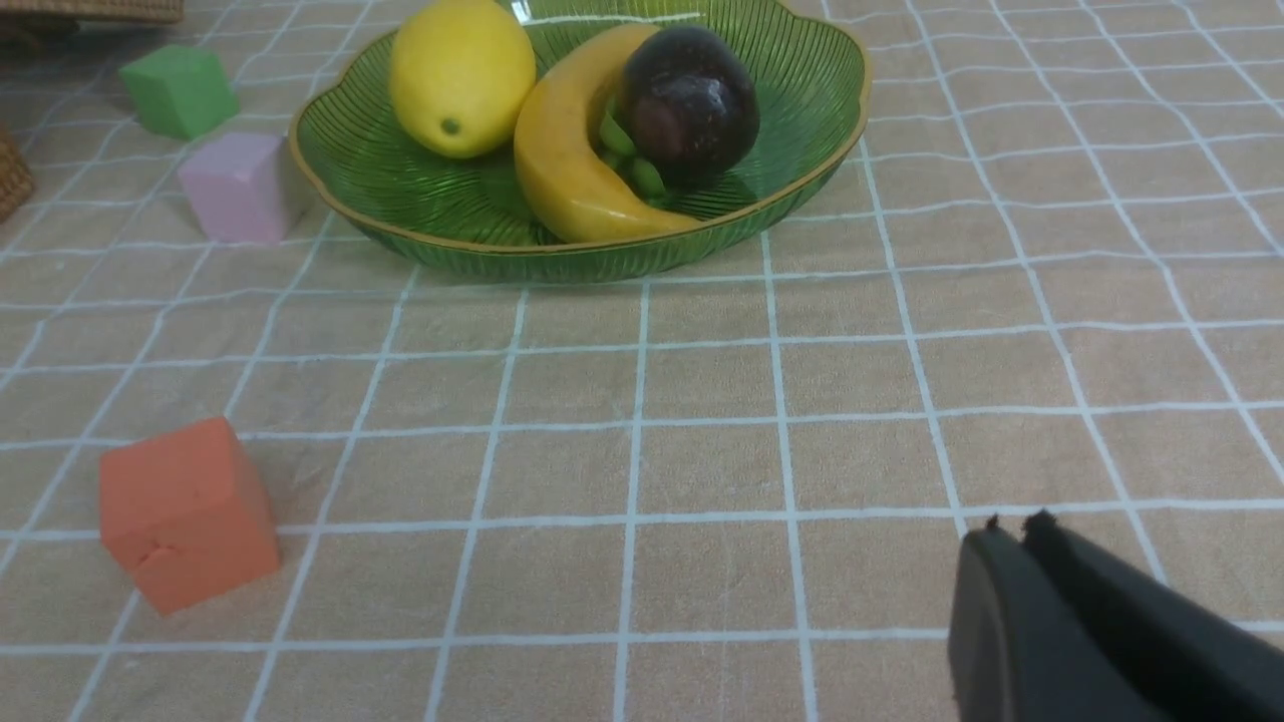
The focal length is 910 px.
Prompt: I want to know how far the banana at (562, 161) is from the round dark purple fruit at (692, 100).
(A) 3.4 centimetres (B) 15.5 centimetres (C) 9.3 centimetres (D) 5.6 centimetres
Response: D

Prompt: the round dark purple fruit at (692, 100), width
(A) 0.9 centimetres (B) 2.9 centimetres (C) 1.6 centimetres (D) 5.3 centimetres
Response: D

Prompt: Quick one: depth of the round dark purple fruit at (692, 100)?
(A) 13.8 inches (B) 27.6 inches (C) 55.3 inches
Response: A

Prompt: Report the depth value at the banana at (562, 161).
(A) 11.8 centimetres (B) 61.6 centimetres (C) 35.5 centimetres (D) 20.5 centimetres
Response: C

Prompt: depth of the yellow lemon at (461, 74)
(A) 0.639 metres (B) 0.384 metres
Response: B

